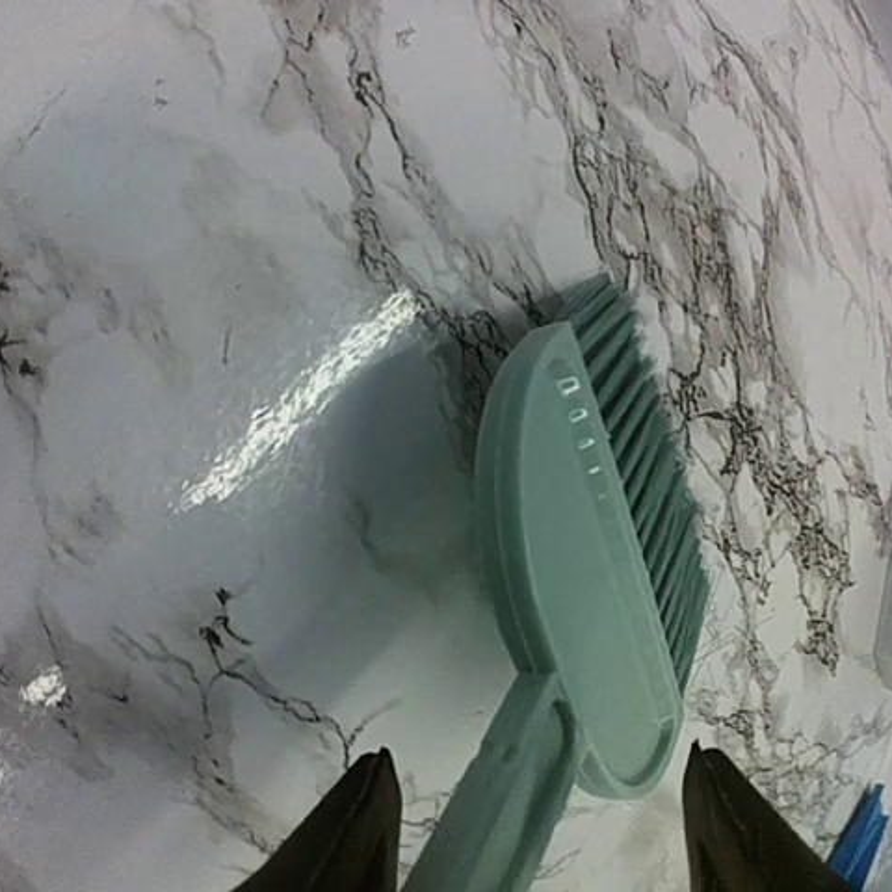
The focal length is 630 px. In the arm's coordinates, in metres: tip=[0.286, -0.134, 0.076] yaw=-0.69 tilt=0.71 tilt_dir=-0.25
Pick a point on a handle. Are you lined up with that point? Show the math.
Handle: pixel (510, 790)
Where the gripper would land if lowered straight down: (518, 766)
Error right in the picture ≈ -0.004 m
Error up in the picture ≈ -0.001 m
Picture right, in the arm's axes = (cos(yaw), sin(yaw)) = (cos(-0.69), sin(-0.69)) = (0.771, -0.637)
Picture up, in the arm's axes = (-sin(yaw), cos(yaw)) = (0.637, 0.771)
Move = error right × picture right + error up × picture up = -0.004 × (0.771, -0.637) + (-0.001) × (0.637, 0.771) = (-0.004, 0.002) m
Target = tip + move = (0.286, -0.134) + (-0.004, 0.002) = (0.282, -0.132) m
Distance to move = √((-0.004)² + 0.002²) = 0.004 m
Lined up (within 0.02 m)? 0.004 < 0.02, so yes
